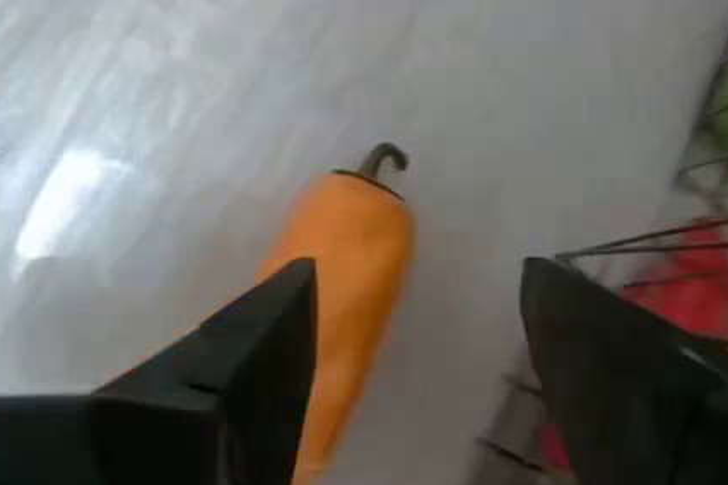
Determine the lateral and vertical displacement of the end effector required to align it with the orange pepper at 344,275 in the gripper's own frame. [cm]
1.7 centimetres left / 2.1 centimetres down

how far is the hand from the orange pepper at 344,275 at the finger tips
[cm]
5.1 centimetres

